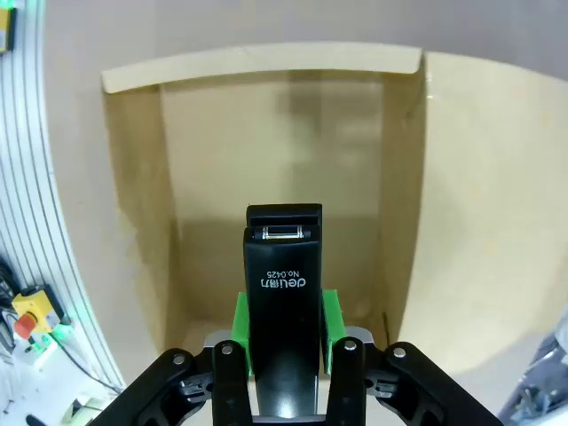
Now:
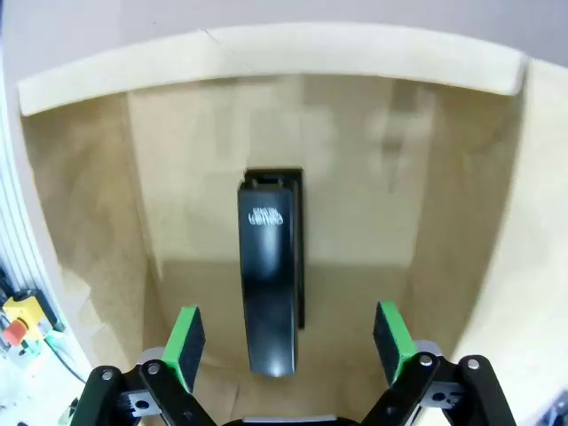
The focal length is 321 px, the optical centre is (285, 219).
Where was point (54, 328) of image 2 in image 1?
[61, 322]
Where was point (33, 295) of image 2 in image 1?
[42, 290]
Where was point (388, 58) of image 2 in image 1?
[340, 59]
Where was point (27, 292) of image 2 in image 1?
[35, 287]
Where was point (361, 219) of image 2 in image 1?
[336, 179]
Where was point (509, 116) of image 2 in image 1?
[420, 88]
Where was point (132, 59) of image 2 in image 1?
[195, 60]
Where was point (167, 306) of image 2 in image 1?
[184, 264]
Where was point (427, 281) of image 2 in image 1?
[388, 220]
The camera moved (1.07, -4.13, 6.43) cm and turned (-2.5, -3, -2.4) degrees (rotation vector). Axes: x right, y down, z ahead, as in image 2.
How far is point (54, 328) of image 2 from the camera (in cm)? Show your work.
Match in image 1: (61, 322)
Lens distortion: too large to triangulate
Depth ≈ 46.5 cm
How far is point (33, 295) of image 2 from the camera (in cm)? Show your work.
Match in image 1: (42, 290)
Lens distortion: too large to triangulate
Depth ≈ 42.3 cm
